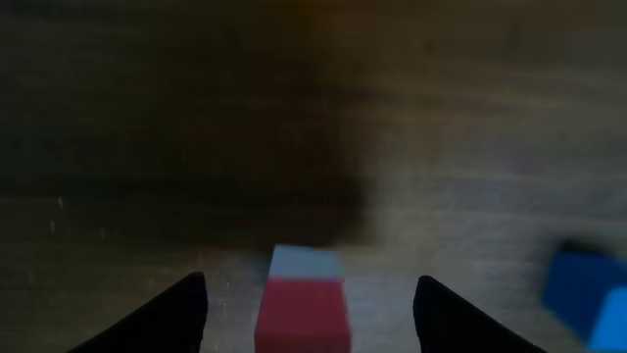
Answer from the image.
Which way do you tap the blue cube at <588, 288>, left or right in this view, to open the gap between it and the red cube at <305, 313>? right
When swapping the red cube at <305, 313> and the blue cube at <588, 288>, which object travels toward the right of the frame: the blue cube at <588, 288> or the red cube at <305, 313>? the red cube
